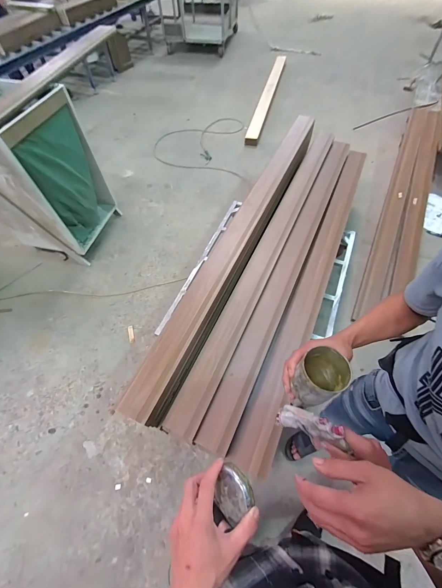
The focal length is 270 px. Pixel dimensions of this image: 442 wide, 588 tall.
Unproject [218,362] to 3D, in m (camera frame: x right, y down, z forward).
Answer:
(-0.011, 0.288, 1.124)

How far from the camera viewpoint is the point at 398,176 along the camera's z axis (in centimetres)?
214.3

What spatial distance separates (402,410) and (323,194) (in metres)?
1.46

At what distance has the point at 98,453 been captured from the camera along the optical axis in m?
1.31

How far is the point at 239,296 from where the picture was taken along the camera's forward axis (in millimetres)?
1288

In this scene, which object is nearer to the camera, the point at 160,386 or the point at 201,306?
the point at 160,386

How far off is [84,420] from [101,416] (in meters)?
0.09

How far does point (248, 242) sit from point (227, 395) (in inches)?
28.61

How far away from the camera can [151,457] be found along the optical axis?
4.240 feet

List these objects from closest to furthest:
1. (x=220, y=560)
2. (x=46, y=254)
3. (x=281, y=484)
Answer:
(x=220, y=560), (x=281, y=484), (x=46, y=254)

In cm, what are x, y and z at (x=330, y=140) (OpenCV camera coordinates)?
(76.9, -107.6, 196.5)

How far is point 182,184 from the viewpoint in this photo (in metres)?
2.48

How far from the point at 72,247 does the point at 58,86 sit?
865mm

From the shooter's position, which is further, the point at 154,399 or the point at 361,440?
the point at 154,399

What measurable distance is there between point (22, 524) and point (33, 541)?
3.57 inches

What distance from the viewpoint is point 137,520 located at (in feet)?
3.81

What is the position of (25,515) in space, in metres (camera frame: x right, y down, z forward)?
(-0.856, 0.973, 1.166)

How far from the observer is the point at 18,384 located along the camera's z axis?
58.93 inches

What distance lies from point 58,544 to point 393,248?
249.1cm

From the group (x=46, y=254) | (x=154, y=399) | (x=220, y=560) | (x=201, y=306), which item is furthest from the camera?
(x=46, y=254)

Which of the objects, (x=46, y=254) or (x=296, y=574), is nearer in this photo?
(x=296, y=574)

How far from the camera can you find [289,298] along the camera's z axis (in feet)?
4.38

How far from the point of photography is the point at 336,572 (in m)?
0.42
